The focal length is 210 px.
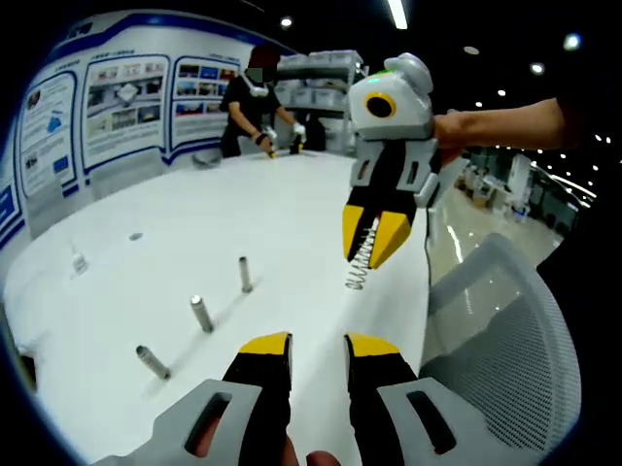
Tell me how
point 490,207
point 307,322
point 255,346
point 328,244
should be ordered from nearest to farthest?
point 255,346 → point 307,322 → point 328,244 → point 490,207

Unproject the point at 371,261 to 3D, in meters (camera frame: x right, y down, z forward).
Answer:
(0.045, 0.018, 0.156)

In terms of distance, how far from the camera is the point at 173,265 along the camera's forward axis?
30.5 cm

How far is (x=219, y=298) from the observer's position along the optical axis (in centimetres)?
26.6

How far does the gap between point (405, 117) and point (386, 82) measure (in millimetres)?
36

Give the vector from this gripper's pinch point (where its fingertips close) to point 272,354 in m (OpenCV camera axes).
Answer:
(-0.021, -0.008, -0.038)

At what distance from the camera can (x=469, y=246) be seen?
2.04 meters

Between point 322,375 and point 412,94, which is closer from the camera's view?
point 412,94

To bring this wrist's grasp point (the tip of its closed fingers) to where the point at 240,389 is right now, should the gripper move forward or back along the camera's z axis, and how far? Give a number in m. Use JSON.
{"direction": "back", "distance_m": 0.065}

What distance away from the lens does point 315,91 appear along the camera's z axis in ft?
6.86

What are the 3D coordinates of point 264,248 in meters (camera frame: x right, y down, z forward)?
(-0.095, 0.019, 0.387)

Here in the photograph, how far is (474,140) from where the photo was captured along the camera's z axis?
18.1 cm

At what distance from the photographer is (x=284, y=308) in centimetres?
27.0

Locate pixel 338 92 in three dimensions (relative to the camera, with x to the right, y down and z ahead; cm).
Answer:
(30.0, -178.7, 207.1)

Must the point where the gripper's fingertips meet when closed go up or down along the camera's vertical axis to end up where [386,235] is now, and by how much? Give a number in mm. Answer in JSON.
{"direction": "up", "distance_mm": 60}

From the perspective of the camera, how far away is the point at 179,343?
189 millimetres

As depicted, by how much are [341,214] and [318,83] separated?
366.7 cm

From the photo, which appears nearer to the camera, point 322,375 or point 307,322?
point 322,375

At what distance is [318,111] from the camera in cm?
234.3

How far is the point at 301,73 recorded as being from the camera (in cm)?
205.5

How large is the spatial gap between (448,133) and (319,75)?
9.055ft

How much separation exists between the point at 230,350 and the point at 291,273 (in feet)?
0.54

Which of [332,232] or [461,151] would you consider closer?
[461,151]

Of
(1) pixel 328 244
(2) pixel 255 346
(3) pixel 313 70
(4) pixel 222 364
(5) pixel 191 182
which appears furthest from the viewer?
(3) pixel 313 70

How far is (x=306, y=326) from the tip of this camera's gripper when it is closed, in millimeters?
143

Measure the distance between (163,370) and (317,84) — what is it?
4.10m

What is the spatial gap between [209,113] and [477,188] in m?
5.83
